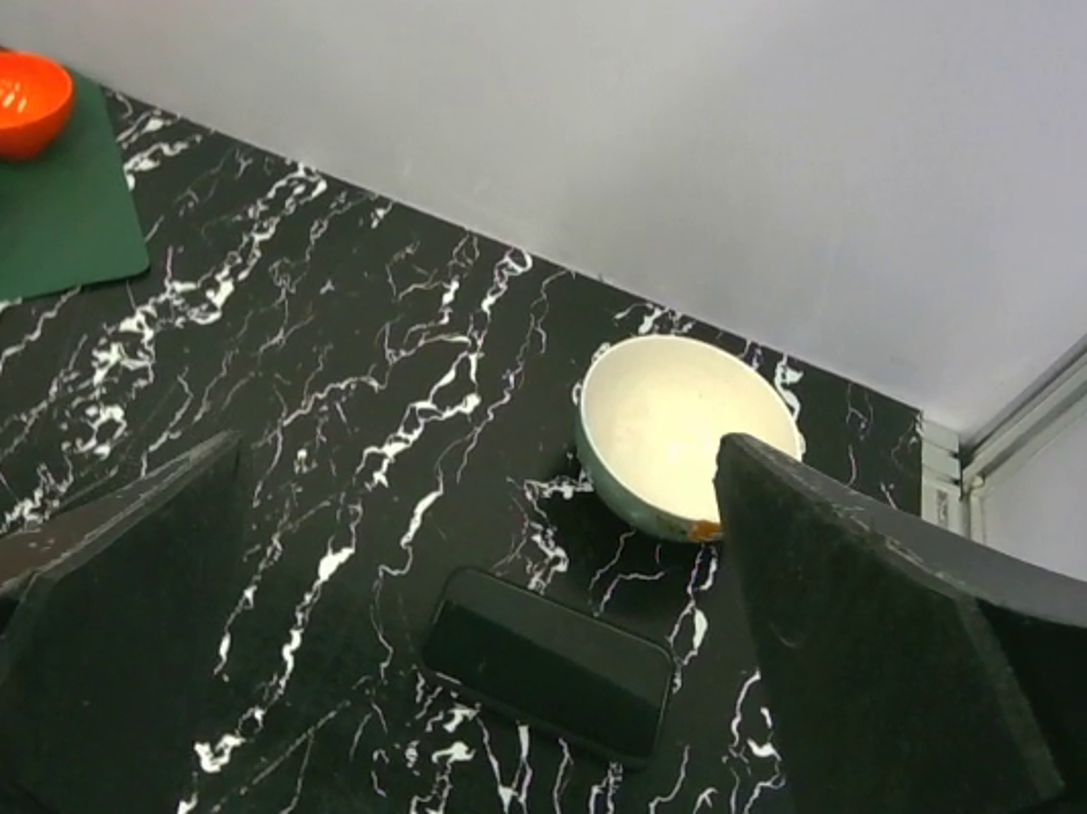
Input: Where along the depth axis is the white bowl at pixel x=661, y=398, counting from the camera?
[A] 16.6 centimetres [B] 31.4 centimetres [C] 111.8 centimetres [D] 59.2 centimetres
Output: [D]
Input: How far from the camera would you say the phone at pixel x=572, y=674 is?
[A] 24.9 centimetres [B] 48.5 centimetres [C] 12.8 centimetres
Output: [B]
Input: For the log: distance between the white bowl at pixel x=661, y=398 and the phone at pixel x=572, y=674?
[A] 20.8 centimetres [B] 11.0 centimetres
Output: [A]
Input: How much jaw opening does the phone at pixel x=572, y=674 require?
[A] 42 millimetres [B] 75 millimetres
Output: [B]
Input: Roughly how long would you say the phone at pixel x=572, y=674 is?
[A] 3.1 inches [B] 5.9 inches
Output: [B]
